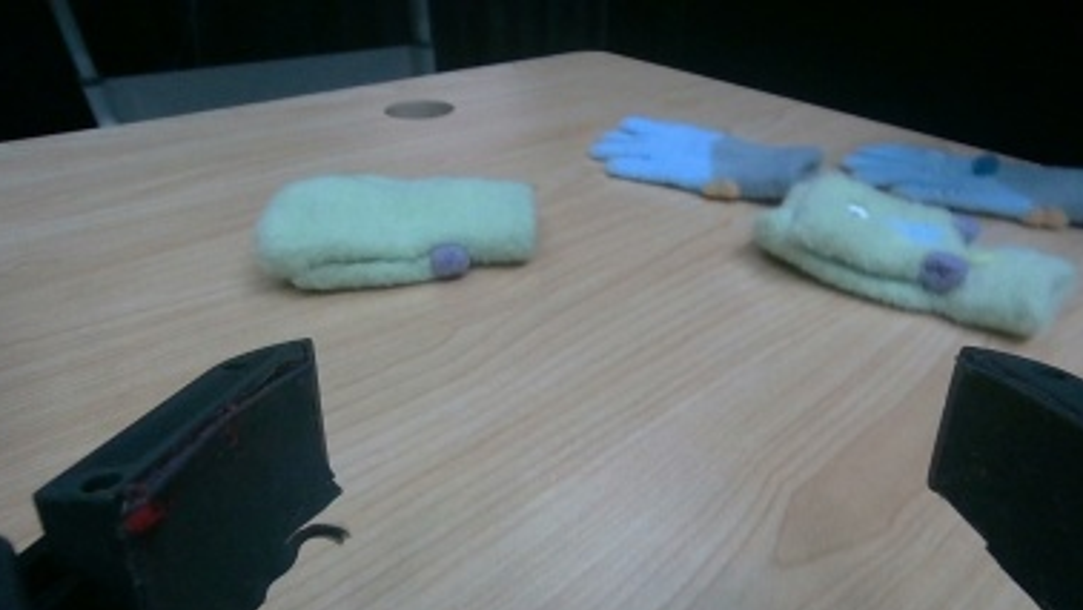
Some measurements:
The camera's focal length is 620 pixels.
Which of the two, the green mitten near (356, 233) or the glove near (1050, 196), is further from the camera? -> The glove.
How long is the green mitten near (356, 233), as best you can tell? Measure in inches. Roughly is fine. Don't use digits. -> Four inches.
